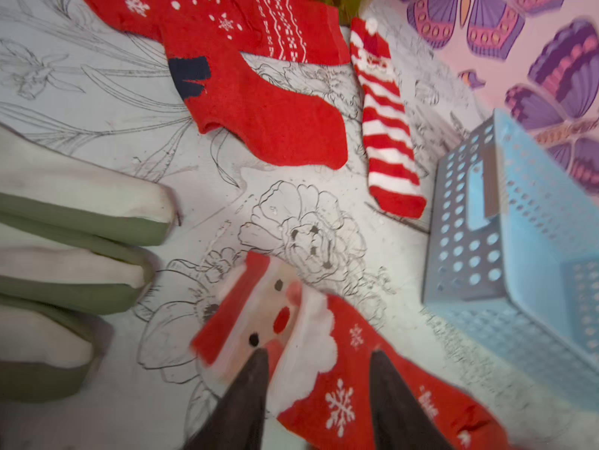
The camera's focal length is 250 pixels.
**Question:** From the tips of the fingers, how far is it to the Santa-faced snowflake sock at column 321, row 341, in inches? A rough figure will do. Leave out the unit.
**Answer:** 3

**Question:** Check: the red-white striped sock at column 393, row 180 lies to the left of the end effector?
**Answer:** no

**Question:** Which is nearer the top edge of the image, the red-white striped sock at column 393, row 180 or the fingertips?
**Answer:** the red-white striped sock at column 393, row 180

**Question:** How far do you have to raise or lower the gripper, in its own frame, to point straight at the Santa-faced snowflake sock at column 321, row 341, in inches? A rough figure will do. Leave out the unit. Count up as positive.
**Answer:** -2

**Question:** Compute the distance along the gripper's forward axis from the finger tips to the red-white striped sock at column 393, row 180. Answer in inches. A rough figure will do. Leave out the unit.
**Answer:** 7

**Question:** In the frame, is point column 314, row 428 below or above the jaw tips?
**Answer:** below

